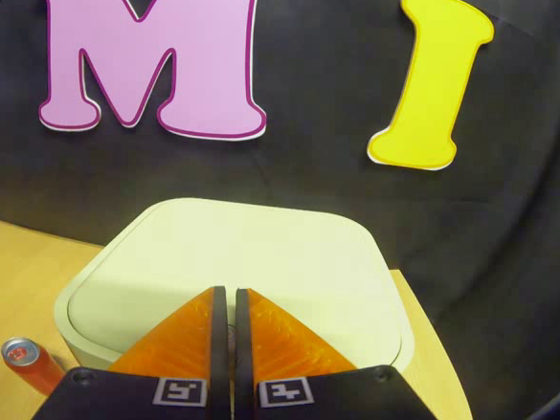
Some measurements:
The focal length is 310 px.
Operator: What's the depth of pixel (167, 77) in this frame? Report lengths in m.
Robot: I'd estimate 0.335 m.
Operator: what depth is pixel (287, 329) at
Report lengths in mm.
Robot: The camera is 118 mm from pixel (287, 329).
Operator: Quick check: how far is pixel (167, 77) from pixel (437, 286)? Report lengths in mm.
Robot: The distance is about 701 mm.
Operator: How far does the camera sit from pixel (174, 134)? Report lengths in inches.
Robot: About 15.3 in.
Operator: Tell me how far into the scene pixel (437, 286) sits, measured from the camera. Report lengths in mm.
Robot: It's roughly 622 mm from the lens.
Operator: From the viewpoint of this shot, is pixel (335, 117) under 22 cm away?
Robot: no
